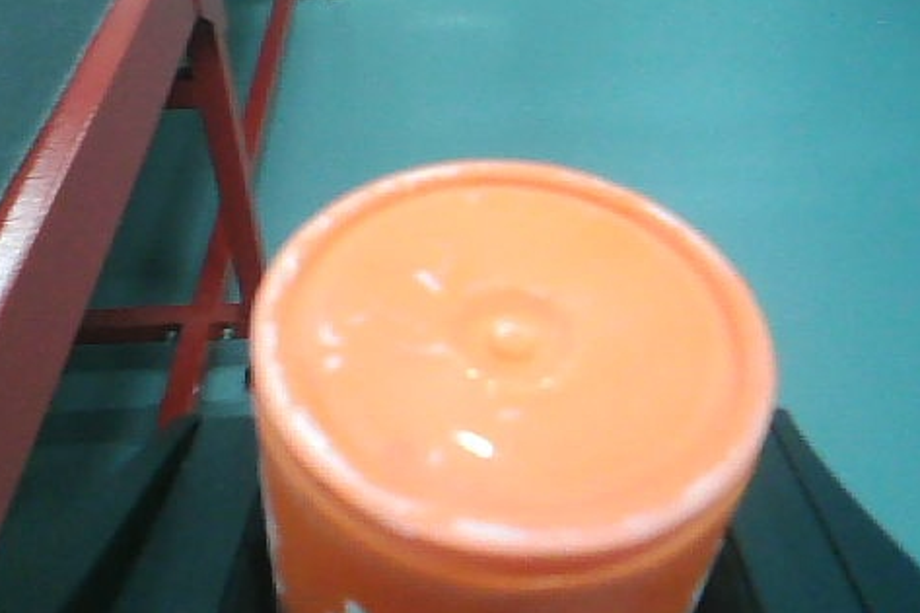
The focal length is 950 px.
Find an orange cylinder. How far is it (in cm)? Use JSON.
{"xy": [512, 364], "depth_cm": 9.0}
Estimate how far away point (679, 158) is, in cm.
194.2
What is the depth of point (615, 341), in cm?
9.3
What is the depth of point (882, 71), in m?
2.181
